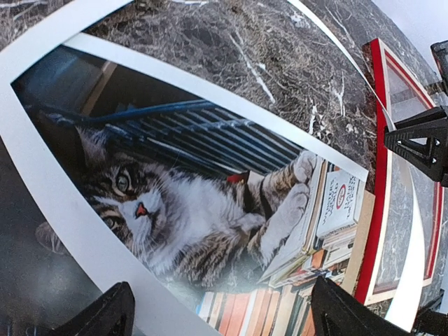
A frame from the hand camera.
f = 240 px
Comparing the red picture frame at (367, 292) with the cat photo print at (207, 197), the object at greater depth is the red picture frame.
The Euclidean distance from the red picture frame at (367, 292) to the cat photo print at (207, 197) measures 10.1in.
